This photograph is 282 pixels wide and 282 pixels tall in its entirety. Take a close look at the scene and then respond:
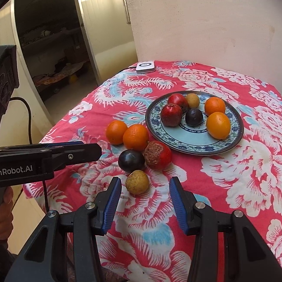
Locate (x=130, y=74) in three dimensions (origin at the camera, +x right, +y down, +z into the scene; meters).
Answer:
(-0.037, -0.215, 0.393)

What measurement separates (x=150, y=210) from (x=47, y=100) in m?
2.980

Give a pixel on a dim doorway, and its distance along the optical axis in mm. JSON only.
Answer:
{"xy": [54, 49], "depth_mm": 2190}

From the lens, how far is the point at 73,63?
8.291ft

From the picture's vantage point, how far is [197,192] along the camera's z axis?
11.9 centimetres

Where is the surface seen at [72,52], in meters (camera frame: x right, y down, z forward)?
(-1.625, -2.084, 2.314)

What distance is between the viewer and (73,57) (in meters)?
2.406

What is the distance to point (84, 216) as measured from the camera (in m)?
0.065

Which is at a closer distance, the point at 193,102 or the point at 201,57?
the point at 193,102

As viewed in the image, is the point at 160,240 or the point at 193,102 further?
the point at 193,102

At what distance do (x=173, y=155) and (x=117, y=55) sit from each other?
1792mm

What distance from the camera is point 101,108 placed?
26.9cm

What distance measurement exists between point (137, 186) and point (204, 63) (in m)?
0.473

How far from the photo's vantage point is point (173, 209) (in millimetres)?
111

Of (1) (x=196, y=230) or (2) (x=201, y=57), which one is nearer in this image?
(1) (x=196, y=230)

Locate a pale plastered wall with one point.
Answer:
(221, 32)

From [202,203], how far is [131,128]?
11.2 cm

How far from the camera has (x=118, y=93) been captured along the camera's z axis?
30.4 cm

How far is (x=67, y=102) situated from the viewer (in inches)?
67.88
